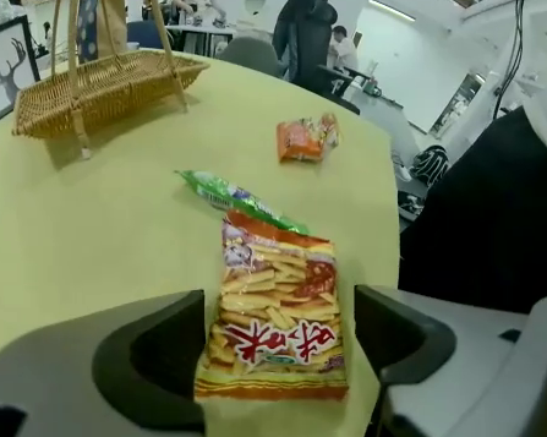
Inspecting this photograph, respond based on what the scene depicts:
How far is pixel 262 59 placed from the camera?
91.8 centimetres

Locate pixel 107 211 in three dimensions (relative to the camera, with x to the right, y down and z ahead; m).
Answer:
(-0.163, -0.004, 0.147)

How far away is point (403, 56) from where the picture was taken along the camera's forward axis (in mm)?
2944

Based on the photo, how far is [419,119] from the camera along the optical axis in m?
3.68

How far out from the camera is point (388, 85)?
349.6 cm

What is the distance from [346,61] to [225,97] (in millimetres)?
2616

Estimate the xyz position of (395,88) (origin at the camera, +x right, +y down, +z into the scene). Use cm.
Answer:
(308.9, -323.6, 348.0)

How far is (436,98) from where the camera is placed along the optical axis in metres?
3.18

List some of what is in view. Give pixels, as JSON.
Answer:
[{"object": "desk", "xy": [70, 223]}, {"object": "slim green packet", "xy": [242, 200]}, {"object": "small red-orange packet", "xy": [307, 137]}, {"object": "orange snack packet", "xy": [275, 315]}, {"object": "wicker basket", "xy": [107, 91]}]

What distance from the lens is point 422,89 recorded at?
3.21 m

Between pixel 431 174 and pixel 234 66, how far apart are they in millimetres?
2079

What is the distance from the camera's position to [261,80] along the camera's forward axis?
0.39 meters

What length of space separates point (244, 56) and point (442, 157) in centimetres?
201.4

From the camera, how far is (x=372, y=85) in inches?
134.08
